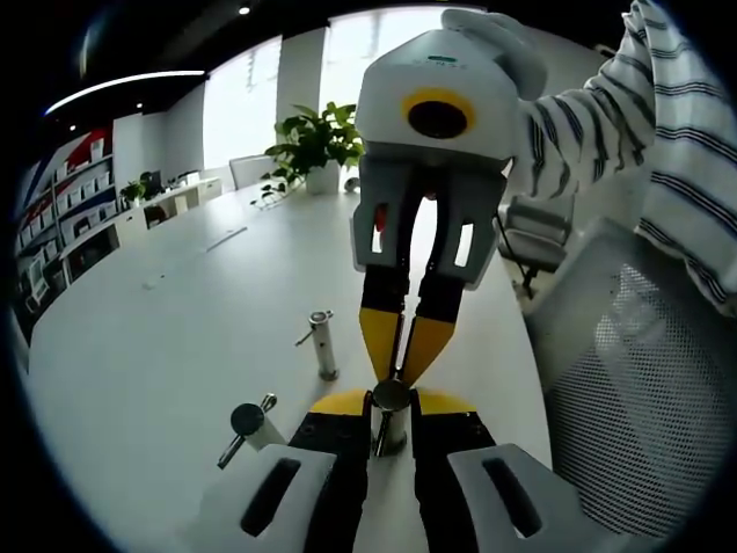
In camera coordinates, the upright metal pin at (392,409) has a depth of 0.11 meters.
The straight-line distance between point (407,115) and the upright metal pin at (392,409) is 0.13 meters.
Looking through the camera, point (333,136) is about 0.80 meters away.
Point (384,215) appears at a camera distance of 0.13 meters.
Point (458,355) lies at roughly 0.21 meters from the camera.
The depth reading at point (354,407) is 0.09 meters.
